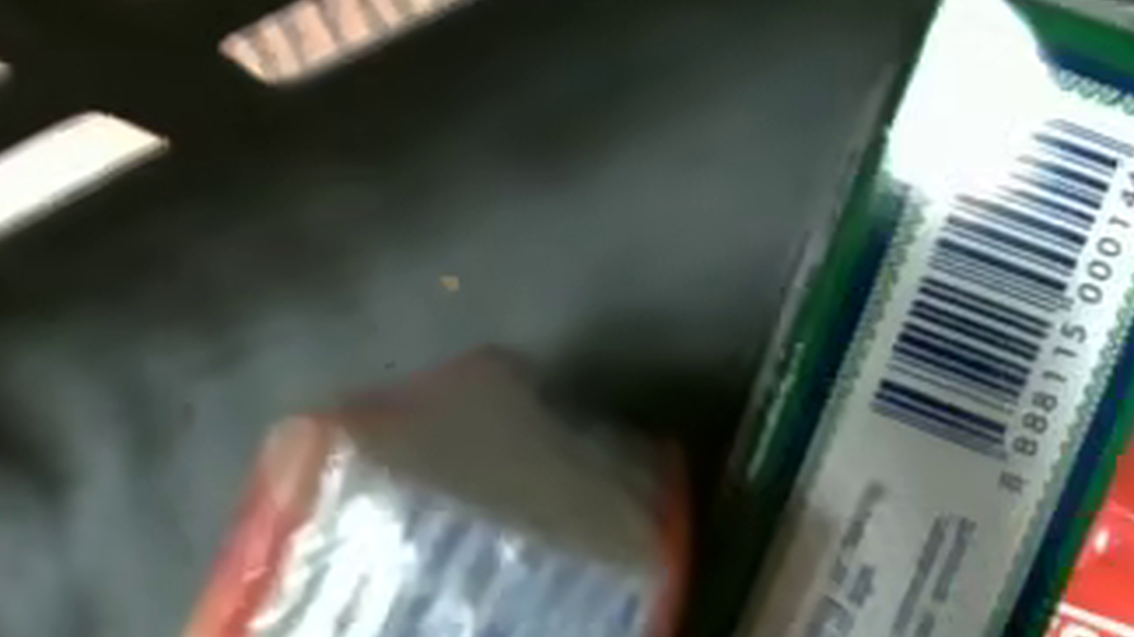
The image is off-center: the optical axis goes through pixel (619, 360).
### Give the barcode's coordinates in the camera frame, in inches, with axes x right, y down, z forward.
1.0, -0.2, 3.1

